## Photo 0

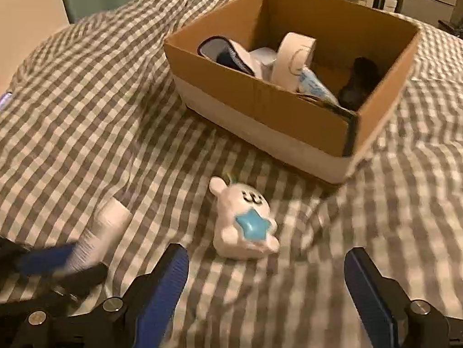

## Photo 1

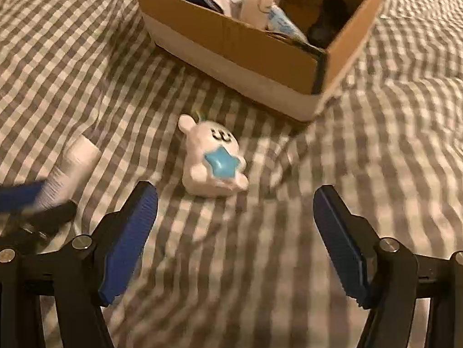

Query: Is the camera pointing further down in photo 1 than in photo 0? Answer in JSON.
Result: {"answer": "yes"}
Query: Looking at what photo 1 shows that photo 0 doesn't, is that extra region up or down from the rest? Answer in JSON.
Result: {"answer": "down"}
